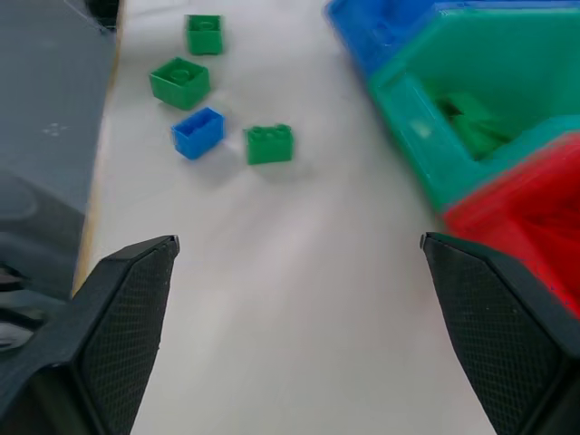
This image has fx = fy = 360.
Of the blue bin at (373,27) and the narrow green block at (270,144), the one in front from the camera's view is the narrow green block.
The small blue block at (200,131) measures 2.5cm across.
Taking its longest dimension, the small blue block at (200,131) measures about 3.8cm.
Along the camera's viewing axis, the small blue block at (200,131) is 23.4cm out.
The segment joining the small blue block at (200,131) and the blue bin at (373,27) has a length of 16.6cm.
